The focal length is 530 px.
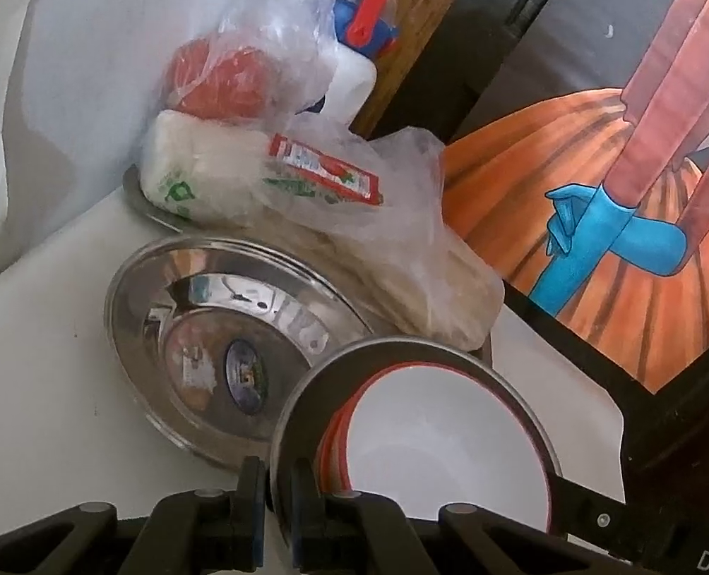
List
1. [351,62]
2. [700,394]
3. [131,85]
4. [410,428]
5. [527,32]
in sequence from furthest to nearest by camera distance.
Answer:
[700,394]
[527,32]
[351,62]
[131,85]
[410,428]

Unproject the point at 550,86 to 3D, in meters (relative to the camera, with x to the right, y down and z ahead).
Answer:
(0.278, -0.282, 0.664)

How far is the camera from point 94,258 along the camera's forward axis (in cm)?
28.7

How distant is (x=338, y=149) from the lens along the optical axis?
38.4 cm

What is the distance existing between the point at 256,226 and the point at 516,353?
0.943 ft

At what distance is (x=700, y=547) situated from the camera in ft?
0.554

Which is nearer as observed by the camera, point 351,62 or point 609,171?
point 351,62

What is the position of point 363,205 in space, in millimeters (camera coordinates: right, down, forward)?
(7, -56, 357)

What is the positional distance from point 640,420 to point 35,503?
1.056 meters

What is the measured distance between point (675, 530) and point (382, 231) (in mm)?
258

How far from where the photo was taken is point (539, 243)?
0.792 metres

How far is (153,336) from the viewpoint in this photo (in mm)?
246

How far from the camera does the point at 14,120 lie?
20.1cm

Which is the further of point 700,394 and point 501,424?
point 700,394

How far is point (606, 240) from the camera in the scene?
30.10 inches

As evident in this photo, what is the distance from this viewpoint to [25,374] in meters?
0.210

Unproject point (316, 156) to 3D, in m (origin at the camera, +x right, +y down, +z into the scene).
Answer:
(-0.025, -0.093, 0.365)

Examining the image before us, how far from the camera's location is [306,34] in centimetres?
34.9

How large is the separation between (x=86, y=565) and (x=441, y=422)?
0.146 metres

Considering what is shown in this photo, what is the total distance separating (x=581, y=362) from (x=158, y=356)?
2.724 feet

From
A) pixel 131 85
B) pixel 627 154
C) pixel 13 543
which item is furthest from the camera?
pixel 627 154

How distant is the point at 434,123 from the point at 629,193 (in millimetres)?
313

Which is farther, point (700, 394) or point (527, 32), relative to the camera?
point (700, 394)
